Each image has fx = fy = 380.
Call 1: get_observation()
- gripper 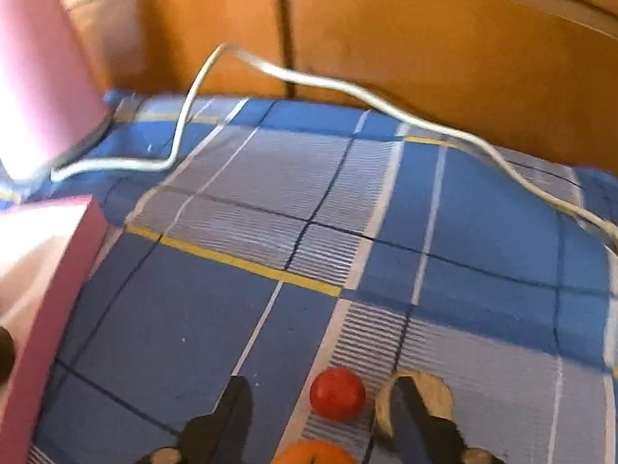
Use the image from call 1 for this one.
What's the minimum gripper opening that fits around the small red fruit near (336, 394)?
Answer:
2.5 cm
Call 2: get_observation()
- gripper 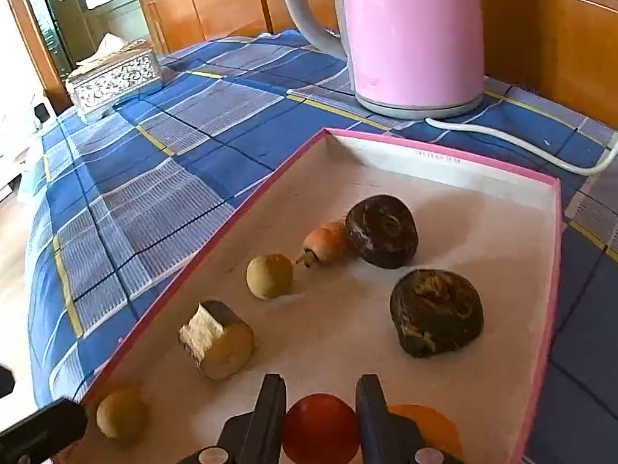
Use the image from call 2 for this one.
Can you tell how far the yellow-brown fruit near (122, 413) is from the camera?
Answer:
15.5 cm
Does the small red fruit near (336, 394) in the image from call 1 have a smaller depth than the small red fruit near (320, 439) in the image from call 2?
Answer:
no
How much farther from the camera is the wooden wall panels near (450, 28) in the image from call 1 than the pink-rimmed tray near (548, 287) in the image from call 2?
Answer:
9.7 cm
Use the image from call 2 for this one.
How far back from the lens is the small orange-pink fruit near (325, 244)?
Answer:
21.0 cm
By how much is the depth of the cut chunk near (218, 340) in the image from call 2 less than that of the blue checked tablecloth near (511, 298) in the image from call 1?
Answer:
3.9 cm
